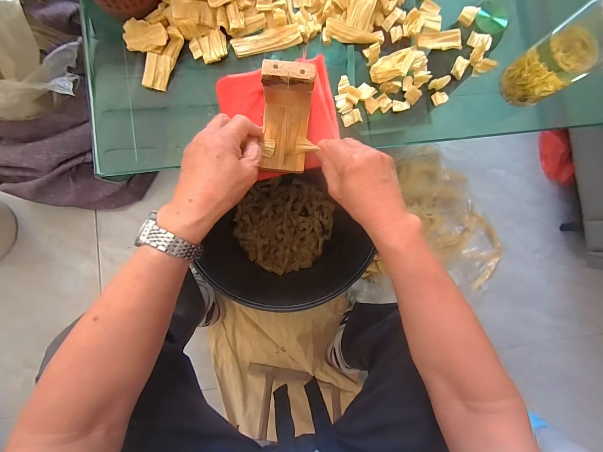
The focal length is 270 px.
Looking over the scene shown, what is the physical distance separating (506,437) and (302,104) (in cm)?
41.5

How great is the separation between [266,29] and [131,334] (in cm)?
41.4

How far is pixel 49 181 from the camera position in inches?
24.23

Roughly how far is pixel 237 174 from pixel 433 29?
14.70 inches

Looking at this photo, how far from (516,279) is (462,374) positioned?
0.82m

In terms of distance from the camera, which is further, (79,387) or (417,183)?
(417,183)

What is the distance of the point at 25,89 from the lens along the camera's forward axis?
18.33 inches

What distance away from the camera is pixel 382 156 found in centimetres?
30.4

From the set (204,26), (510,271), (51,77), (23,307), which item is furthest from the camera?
(510,271)

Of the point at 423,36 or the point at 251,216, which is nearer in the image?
the point at 423,36

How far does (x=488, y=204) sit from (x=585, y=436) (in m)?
0.87

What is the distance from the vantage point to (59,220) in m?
0.73

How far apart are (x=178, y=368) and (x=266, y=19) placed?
19.83 inches

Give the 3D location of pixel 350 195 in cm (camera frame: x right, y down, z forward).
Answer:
(5.7, -3.5, 30.6)

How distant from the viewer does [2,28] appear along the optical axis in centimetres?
40.3

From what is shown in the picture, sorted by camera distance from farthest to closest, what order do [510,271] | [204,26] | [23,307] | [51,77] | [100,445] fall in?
[510,271] → [23,307] → [51,77] → [204,26] → [100,445]

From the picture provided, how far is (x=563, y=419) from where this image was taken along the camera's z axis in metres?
0.90

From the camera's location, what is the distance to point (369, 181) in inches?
11.49

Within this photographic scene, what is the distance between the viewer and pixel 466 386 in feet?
0.89

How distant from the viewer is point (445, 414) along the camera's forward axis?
0.29 metres

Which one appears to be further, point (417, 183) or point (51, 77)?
point (417, 183)

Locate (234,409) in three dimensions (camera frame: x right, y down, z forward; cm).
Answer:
(-18.3, 50.2, 72.9)

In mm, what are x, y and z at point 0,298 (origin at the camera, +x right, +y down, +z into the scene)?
(-791, 192, 702)
